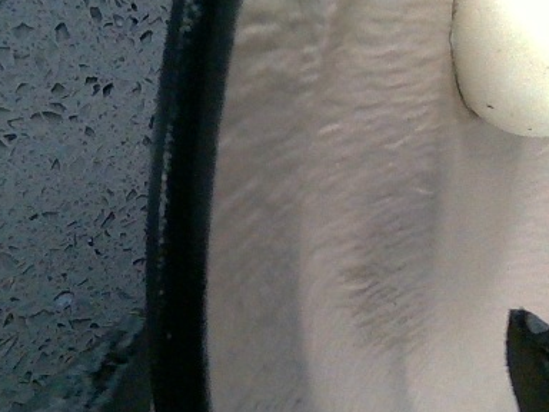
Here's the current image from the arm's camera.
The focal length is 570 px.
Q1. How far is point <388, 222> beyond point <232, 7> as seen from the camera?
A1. Approximately 7.7 centimeters.

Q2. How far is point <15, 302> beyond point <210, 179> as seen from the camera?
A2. Approximately 3.8 centimeters.

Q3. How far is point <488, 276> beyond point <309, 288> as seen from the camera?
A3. Approximately 7.7 centimeters.

